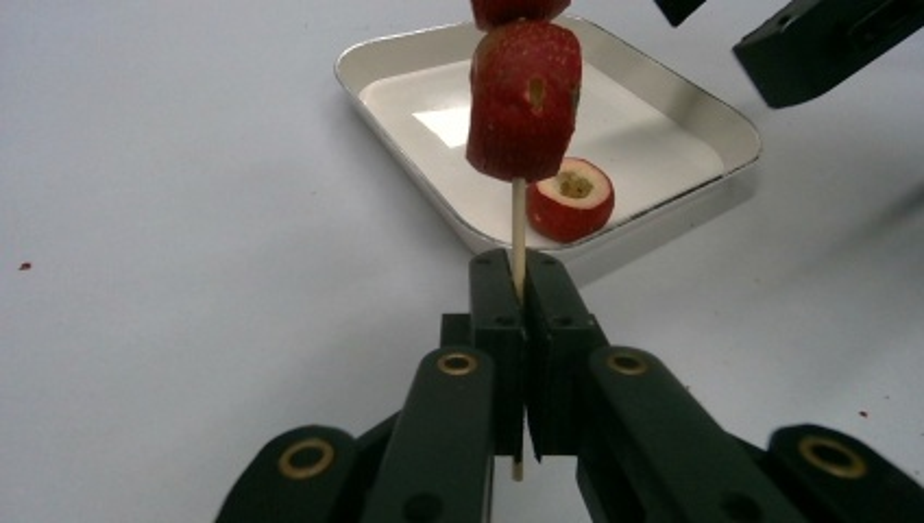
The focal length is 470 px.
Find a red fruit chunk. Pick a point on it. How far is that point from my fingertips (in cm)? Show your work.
Where the fingertips would meet: pixel (502, 293), depth ~ 11.4 cm
Red fruit chunk: pixel (528, 53), depth ~ 7.1 cm
Forward = object depth - fingertip depth = 7.1 - 11.4 = -4.3 cm
Right of the fingertips ~ 0.0 cm
Down from the fingertips ~ -3.9 cm
Total distance = sqrt(forward**2 + right**2 + down**2) = sqrt((-4.3)**2 + 0.0**2 + (-3.9)**2) = 5.8 cm
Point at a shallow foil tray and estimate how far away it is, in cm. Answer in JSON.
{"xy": [667, 140], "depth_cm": 22.1}
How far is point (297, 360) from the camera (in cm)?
13.5
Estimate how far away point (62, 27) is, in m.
0.24
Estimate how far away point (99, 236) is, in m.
0.16
